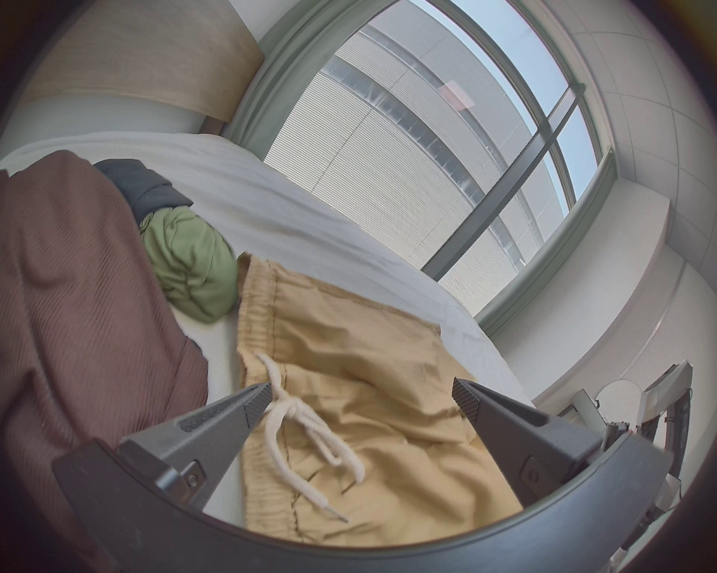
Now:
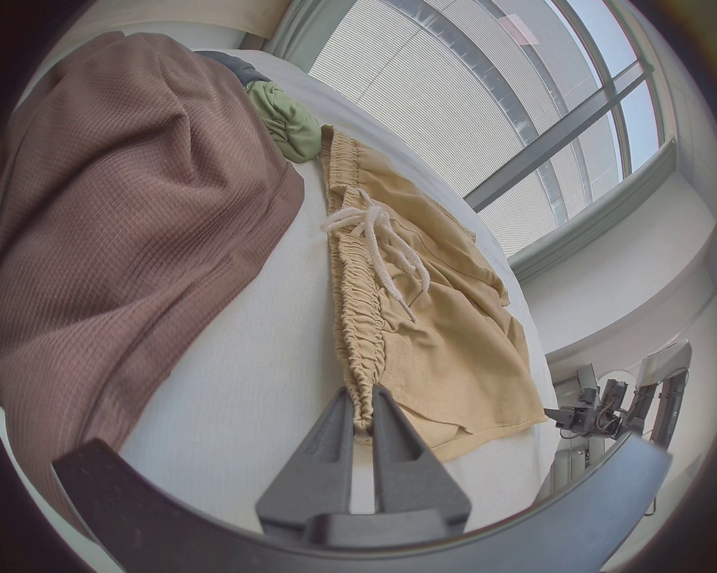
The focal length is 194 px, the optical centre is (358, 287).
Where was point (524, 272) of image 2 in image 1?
[495, 324]
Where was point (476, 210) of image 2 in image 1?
[438, 279]
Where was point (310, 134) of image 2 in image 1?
[217, 286]
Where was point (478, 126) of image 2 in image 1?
[429, 196]
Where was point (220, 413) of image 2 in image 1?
out of view
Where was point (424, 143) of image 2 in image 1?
[379, 220]
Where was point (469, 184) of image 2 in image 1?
[429, 252]
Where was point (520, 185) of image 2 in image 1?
[476, 244]
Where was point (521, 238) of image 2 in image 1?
[485, 292]
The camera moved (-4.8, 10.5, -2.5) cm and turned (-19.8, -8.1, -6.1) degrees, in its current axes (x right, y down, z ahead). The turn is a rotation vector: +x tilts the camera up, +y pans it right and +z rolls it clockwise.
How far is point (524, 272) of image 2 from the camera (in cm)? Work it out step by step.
Same point in image 1: (495, 324)
Lens distortion: too large to triangulate
Estimated depth ≈ 150.0 cm
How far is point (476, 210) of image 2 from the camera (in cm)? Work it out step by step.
Same point in image 1: (438, 279)
Lens distortion: too large to triangulate
Estimated depth ≈ 123.2 cm
